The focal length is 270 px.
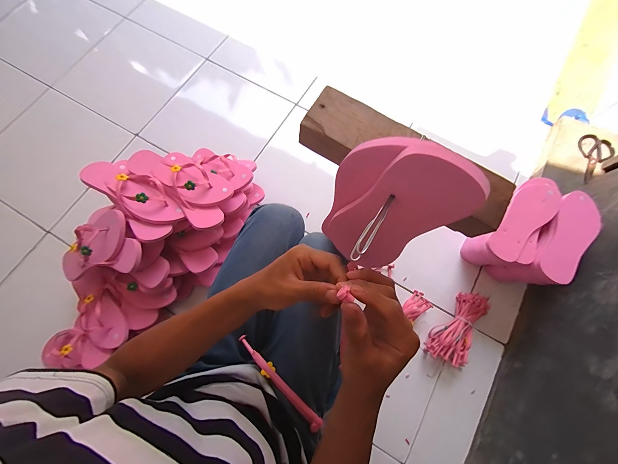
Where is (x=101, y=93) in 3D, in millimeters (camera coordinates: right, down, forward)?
(-886, -592, 1138)

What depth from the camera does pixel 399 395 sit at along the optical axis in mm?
699

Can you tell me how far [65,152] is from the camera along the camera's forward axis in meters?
1.063

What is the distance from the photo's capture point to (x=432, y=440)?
2.178 feet

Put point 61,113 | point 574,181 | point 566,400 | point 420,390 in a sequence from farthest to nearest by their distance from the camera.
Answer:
point 61,113
point 574,181
point 420,390
point 566,400

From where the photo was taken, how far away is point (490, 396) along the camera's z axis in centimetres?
69.4

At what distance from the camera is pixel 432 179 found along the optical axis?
21.2 centimetres

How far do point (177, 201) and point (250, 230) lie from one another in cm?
22.9

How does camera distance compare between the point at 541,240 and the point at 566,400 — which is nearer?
the point at 566,400

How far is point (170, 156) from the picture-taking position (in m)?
0.659

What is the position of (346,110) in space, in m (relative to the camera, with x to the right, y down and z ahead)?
(0.038, -0.125, 0.274)

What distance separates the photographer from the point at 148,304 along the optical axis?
66.7 cm

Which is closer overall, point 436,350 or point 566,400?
point 566,400

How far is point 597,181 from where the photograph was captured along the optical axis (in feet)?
2.516

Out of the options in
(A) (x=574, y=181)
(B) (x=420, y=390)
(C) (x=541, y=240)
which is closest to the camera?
(C) (x=541, y=240)

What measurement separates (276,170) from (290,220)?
47.3cm

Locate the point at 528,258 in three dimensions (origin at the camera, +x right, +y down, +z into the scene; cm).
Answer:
(49.9, 6.1, 60.6)

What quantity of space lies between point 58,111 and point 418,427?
4.925ft

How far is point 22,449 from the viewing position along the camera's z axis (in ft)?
0.600

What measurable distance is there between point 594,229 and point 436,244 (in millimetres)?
342

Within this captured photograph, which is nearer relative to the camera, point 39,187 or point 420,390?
point 420,390

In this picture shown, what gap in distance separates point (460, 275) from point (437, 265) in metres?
0.071

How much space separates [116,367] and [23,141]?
1.070 meters
